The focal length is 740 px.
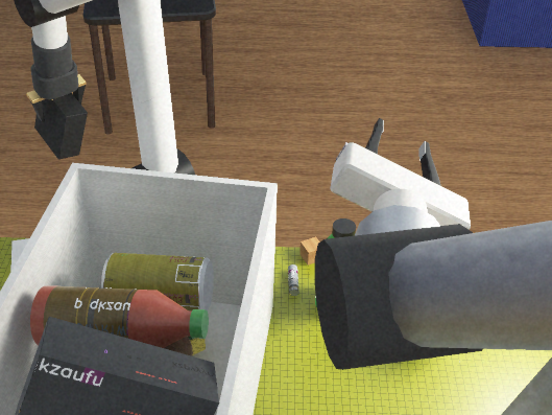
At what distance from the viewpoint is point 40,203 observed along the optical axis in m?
2.397

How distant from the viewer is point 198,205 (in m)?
0.929

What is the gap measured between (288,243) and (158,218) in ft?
4.423

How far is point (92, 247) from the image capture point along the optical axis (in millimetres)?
1004

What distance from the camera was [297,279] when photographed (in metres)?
1.072

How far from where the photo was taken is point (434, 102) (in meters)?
2.908

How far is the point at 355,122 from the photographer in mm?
2793

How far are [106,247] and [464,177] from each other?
1.790m

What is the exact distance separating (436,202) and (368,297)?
7.50 inches

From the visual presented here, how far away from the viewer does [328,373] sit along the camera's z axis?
960 millimetres

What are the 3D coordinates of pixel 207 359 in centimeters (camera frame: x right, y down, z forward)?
(-9.0, 19.8, 96.6)

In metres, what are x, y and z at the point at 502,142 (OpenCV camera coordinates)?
(0.812, -0.232, 2.716)

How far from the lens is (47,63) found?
1072mm

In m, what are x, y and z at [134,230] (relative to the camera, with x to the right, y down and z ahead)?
(-0.188, 0.030, 0.972)

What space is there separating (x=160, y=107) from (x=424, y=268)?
502 millimetres

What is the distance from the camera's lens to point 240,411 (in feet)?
2.484
